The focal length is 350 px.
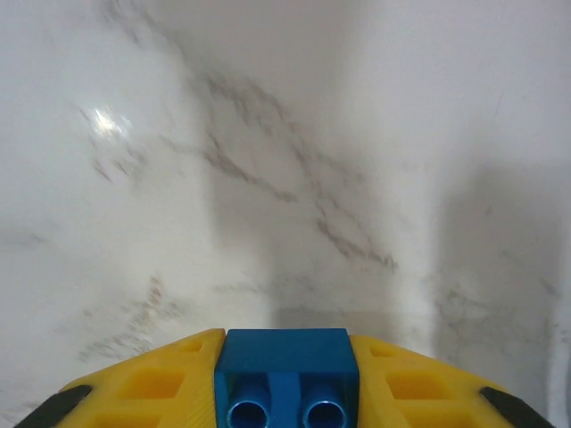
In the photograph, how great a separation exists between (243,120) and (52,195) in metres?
0.069

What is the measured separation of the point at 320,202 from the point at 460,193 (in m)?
0.044

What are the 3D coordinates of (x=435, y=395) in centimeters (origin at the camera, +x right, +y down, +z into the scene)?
(2.9, 3.5, 6.8)

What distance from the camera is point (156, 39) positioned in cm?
10.9

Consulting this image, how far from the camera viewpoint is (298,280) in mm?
116

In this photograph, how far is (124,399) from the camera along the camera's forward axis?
0.061 meters

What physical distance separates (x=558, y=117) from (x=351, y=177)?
6.5 cm

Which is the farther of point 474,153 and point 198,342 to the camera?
point 474,153

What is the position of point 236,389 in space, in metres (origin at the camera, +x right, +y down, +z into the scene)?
(-0.010, 0.036, 0.073)

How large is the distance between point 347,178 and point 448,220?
1.37 inches

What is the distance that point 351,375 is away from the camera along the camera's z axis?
72 millimetres

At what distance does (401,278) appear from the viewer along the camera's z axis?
0.114 meters

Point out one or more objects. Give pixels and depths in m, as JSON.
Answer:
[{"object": "held blue lego", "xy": [285, 357], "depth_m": 0.078}]

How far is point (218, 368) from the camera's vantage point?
0.073 meters

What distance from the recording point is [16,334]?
0.122 metres

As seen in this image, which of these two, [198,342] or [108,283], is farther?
[108,283]

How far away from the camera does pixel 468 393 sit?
6.1 centimetres
